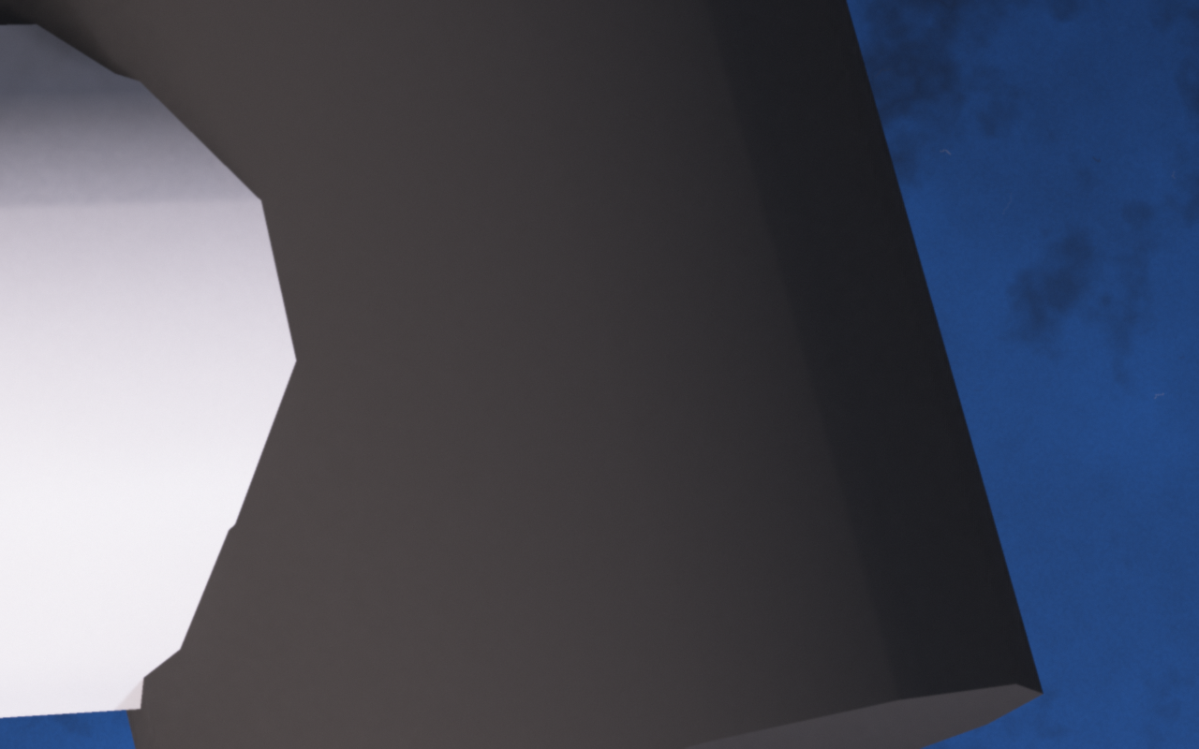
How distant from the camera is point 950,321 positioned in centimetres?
89.7

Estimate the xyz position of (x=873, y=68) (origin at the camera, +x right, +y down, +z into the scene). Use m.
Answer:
(0.060, -0.067, 0.908)

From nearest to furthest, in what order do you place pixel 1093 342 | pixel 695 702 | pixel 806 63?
1. pixel 695 702
2. pixel 806 63
3. pixel 1093 342

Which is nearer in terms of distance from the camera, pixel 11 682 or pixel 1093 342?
pixel 11 682

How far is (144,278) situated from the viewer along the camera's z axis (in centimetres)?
45.8

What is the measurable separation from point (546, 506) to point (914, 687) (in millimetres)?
47

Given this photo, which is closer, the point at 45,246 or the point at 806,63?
the point at 45,246

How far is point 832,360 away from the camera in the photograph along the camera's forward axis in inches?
18.46

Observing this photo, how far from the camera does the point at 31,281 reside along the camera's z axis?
17.88 inches

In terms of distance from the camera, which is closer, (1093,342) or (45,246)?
(45,246)

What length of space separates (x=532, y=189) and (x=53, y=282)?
54mm

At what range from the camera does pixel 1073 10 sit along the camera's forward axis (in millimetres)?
909

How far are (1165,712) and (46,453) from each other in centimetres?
46.8

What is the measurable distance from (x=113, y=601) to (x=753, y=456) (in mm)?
74

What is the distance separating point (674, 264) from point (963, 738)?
43.4 cm

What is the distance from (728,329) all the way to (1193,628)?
1.447 ft

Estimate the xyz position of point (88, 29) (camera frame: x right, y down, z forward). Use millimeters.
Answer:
(-59, -40, 476)

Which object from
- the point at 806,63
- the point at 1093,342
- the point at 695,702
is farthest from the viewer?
the point at 1093,342

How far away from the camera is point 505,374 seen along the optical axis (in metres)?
0.45

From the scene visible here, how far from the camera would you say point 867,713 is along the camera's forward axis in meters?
0.46

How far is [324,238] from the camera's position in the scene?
0.46m

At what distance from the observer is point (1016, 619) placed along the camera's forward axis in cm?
49.6

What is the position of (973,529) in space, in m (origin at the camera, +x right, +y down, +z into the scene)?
(0.044, 0.018, 0.481)
